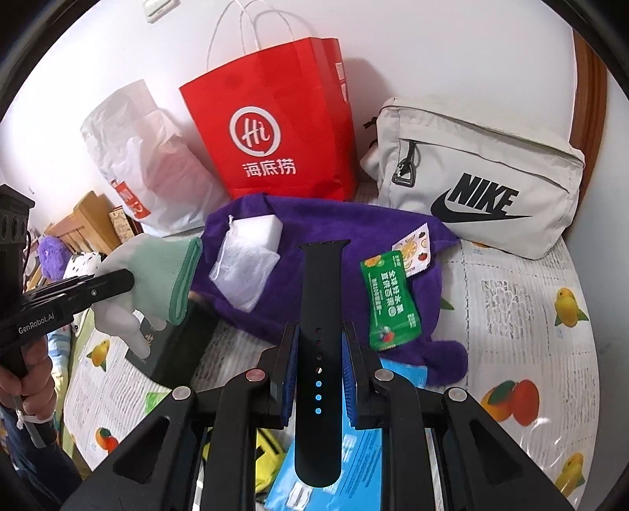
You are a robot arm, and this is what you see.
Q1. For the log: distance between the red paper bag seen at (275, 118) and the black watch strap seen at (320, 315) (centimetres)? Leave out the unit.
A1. 28.2

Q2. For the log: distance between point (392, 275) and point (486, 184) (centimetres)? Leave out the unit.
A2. 17.0

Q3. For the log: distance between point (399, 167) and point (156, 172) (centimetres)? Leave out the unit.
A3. 38.9

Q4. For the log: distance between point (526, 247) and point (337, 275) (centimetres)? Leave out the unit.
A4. 31.0

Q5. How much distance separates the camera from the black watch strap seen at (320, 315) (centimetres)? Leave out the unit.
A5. 11.7

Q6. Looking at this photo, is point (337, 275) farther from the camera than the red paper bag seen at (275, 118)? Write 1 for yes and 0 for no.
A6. 0

